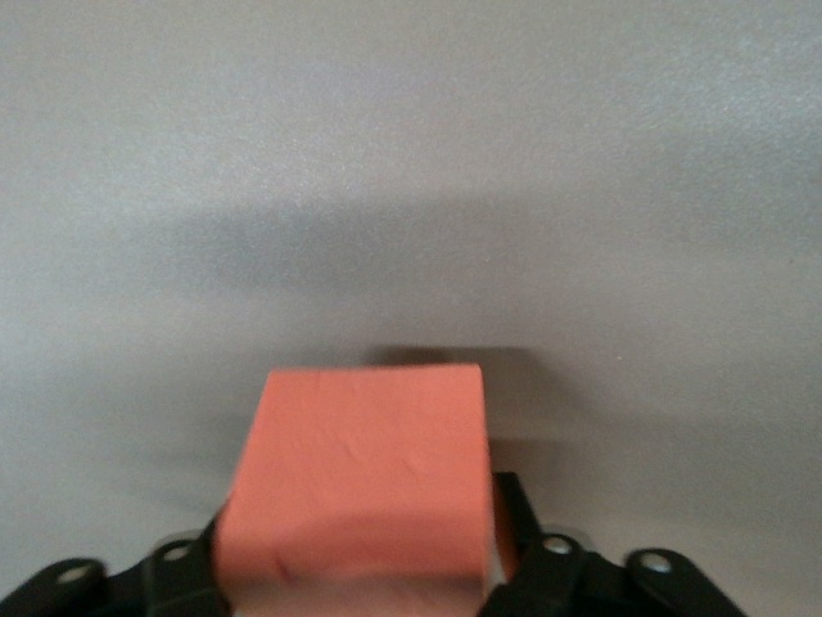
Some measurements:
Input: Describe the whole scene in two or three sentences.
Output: A black gripper at the bottom of the photo has its two jaws on either side of an orange-red block. Behind it is a plain, slightly shiny grey surface with soft shadows. Nothing else is in view.
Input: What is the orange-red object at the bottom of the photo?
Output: A block
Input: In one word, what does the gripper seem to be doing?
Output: Grasping
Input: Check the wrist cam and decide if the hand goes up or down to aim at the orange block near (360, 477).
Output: Up
